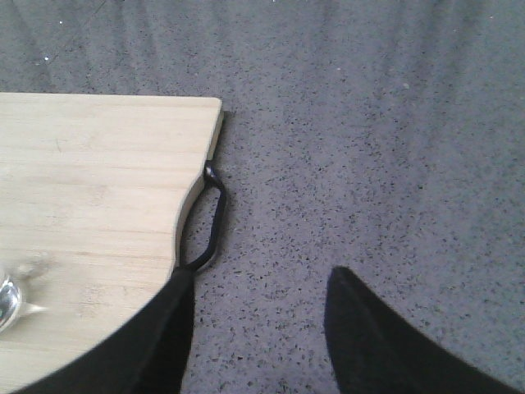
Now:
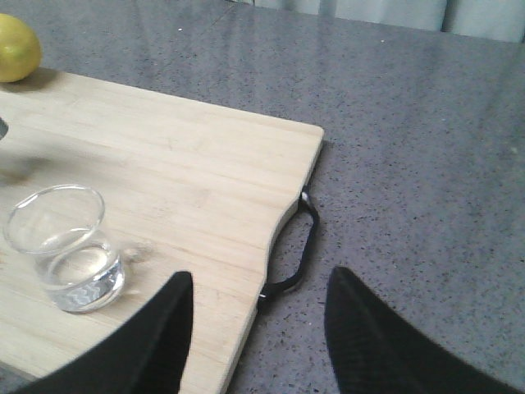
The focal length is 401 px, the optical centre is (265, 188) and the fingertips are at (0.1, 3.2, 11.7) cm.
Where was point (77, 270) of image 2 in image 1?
out of view
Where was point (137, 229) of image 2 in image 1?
[30, 243]
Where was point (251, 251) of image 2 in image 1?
[157, 238]
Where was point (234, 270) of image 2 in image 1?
[140, 261]
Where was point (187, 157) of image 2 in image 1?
[78, 155]
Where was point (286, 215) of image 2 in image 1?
[192, 194]
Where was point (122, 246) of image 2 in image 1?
[14, 264]
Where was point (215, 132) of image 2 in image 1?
[107, 124]
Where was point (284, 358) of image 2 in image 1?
[205, 335]
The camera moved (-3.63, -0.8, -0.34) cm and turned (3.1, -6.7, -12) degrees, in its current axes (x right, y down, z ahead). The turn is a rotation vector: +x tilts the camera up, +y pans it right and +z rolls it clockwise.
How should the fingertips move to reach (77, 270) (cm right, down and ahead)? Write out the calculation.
Match in image 1: out of view, so can't triangulate
Estimated depth ≈ 24.4 cm
Right of the camera = (x − centre x) × depth ÷ focal length = (77 − 265) × 24.4 ÷ 401 = -11.4 cm
Down from the camera = (y − centre y) × depth ÷ focal length = (270 − 188) × 24.4 ÷ 401 = 5.0 cm
Offset = (right, down, depth) − fingertips = (-11.4, 5.0, 24.4) − (0.1, 3.2, 11.7) = (-11.5, 1.8, 12.7) cm
Between the fingers? no
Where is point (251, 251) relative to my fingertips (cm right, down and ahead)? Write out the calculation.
Match in image 1: (157, 238)
Lens distortion: small
Corrected for the turn = (157, 238) rotated by (-3.1, 6.7, 12) degrees = (195, 240)
Shift in x = 195 − 251 = -56 px
Pixels from centre = 195 − 265 = -70 px
Depth = (focal length × move right − pixels from centre × move ahead) ÷ shift = (401 × (-3.63) − (-70) × (-0.34)) ÷ (-56) = (-1455.63 − 23.8) ÷ (-56) = -1479.43 ÷ (-56) = 26.4 cm
Right of the camera = (x − centre x) × depth ÷ focal length = (251 − 265) × 26.4 ÷ 401 = -0.9 cm
Down from the camera = (y − centre y) × depth ÷ focal length = (251 − 188) × 26.4 ÷ 401 = 4.1 cm
Offset = (right, down, depth) − fingertips = (-0.9, 4.1, 26.4) − (0.1, 3.2, 11.7) = (-1.0, 0.9, 14.7) cm
Between the fingers? no
